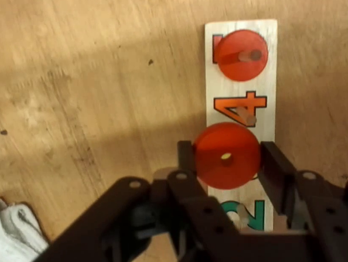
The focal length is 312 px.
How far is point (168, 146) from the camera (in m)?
0.27
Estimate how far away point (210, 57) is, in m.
0.25
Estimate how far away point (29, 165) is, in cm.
27.9
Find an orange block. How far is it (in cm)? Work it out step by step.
Pixel: (224, 140)
Endpoints: (224, 122), (230, 189)
Size in pixels = sqrt((230 - 224)^2 + (189 - 122)^2) = 67 px
Physical size: about 3.6 cm
Distance = focal length * physical size / size in pixels = 312 * 3.6 / 67 = 16.8 cm
